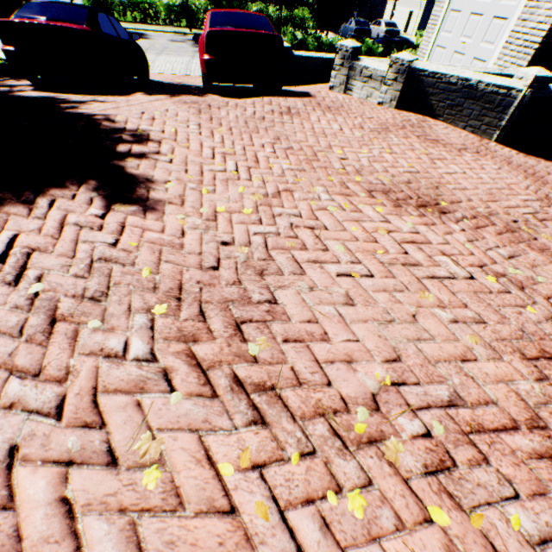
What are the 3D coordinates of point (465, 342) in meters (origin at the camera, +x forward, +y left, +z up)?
(2.16, -1.48, -0.52)

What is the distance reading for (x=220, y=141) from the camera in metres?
4.19

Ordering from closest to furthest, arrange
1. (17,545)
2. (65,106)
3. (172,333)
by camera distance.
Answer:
(17,545), (172,333), (65,106)

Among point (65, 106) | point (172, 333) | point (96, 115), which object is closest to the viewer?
point (172, 333)

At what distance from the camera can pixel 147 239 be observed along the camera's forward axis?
254cm

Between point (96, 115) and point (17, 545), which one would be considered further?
point (96, 115)

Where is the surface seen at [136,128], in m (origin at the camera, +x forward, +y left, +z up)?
(4.28, 2.16, 2.29)

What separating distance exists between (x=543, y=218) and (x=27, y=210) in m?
6.07

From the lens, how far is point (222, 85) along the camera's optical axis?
959cm

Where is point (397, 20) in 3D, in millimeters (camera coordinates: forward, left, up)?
(37344, -16396, 34601)

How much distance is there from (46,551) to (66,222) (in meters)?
2.42

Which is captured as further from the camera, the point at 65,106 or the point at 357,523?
the point at 65,106

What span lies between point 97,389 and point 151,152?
3242 mm

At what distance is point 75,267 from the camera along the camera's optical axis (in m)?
2.24

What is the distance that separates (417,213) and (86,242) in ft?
11.5

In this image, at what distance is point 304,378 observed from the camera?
71.4 inches

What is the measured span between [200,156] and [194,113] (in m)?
1.76

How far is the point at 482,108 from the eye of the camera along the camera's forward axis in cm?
530

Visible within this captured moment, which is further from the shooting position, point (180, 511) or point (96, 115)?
point (96, 115)

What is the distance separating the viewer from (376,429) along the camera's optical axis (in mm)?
1663

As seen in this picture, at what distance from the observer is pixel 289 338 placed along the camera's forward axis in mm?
1989

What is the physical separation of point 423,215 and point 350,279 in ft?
5.16

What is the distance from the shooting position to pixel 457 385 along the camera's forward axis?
1.91 metres
